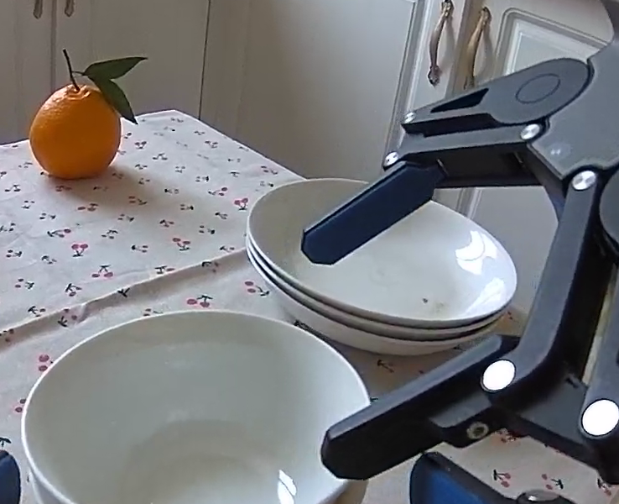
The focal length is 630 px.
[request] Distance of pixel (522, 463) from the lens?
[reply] 31.7 centimeters.
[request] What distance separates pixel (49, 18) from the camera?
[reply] 108.2 centimeters.
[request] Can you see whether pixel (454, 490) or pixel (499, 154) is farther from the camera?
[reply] Pixel (499, 154).
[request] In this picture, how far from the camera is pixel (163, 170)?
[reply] 56.5 centimeters.
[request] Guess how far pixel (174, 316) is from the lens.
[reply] 23.0 centimeters.
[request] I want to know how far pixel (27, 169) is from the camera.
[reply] 52.4 centimeters.
